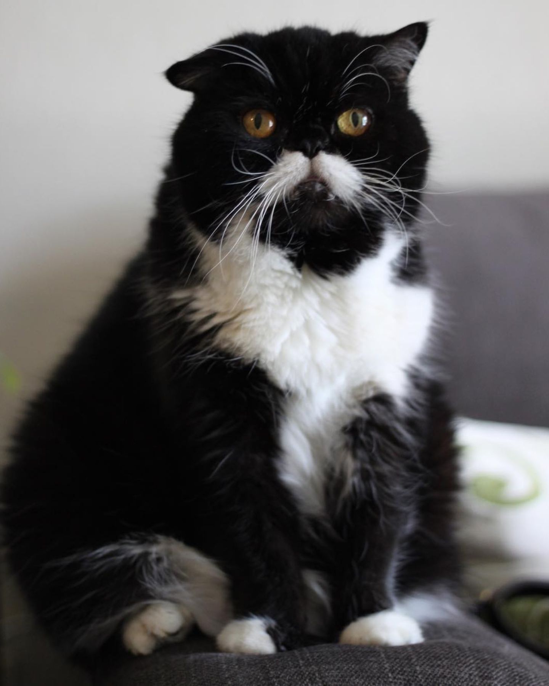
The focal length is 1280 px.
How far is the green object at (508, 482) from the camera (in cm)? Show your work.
Edge pixels: (463, 481), (540, 481)
Actual span ≈ 3.8 cm
Apparent span = 540 - 463 = 77 px
Depth = focal length · actual span / apparent span = 1280 · 3.8 / 77 = 63.2 cm
